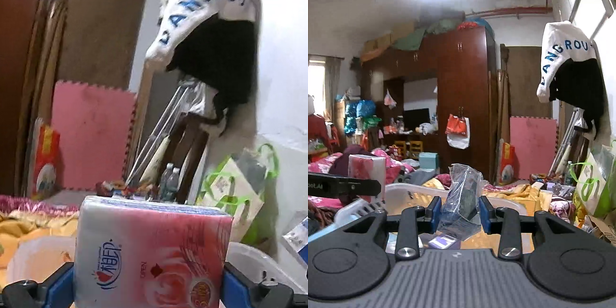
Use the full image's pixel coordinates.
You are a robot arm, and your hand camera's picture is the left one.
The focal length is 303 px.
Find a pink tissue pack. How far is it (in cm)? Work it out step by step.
Location: (152, 259)
Edge pixels: (74, 250), (223, 269)
Size in pixels = sqrt((223 - 74)^2 + (269 - 250)^2) = 150 px
Physical size ≈ 6.9 cm
Depth = focal length * physical size / size in pixels = 303 * 6.9 / 150 = 13.9 cm
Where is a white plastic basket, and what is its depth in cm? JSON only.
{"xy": [252, 259], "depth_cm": 35.7}
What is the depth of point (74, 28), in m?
2.303
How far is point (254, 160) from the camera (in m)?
1.091
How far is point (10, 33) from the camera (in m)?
1.769
